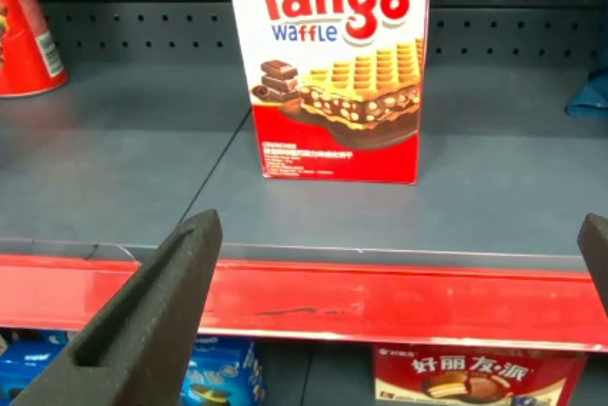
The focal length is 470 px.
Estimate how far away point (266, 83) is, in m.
0.274
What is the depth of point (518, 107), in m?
0.397
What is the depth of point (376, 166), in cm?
30.4
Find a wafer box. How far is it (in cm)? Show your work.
Pixel: (333, 36)
Edge pixels: (249, 83), (421, 83)
Apparent size = 421 − 249 = 172 px
Physical size ≈ 10.2 cm
Depth = focal length × physical size / apparent size = 470 × 10.2 / 172 = 27.9 cm
